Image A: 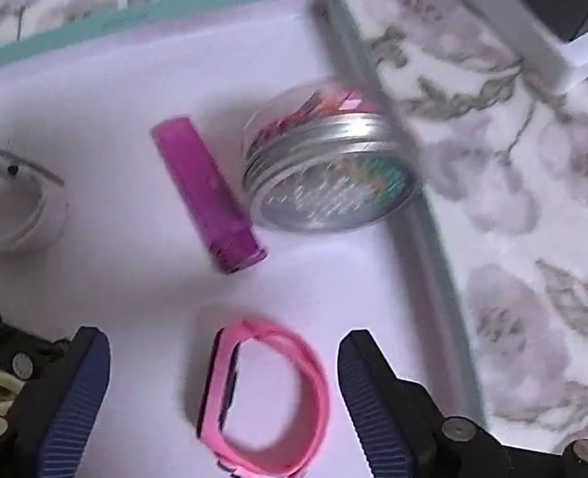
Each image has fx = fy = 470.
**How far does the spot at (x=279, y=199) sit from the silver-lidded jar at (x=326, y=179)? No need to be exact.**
0.02 meters

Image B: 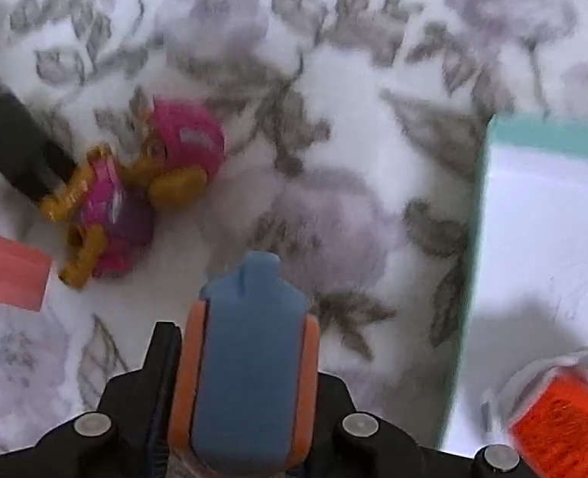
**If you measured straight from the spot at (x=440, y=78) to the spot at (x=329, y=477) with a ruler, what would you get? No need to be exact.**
0.17 meters

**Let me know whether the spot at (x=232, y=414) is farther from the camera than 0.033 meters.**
yes

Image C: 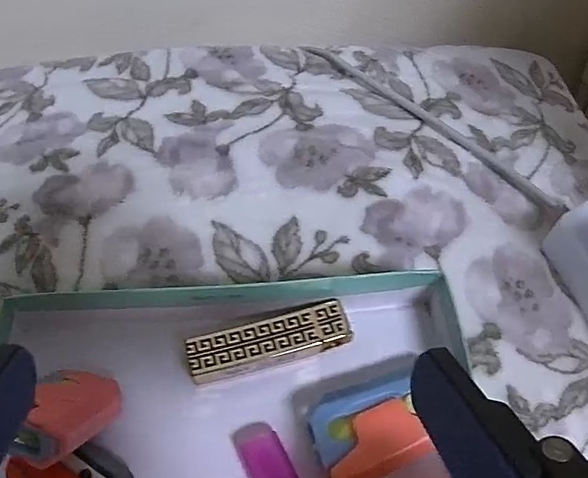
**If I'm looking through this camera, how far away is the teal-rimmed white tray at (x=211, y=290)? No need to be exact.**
0.22 meters

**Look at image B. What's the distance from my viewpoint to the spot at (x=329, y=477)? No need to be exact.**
0.07 meters

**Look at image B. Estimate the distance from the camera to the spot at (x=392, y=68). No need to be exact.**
0.19 meters

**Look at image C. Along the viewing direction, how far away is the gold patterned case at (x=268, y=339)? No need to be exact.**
0.22 meters

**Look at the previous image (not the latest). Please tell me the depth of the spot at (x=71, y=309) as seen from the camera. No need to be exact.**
0.17 meters

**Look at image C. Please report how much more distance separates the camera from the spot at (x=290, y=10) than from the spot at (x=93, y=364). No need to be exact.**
0.15 meters

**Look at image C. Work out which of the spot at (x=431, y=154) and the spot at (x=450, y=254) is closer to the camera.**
the spot at (x=450, y=254)

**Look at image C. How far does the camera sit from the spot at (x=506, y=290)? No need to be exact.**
0.26 meters

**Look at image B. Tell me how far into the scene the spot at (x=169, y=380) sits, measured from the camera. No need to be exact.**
0.09 meters

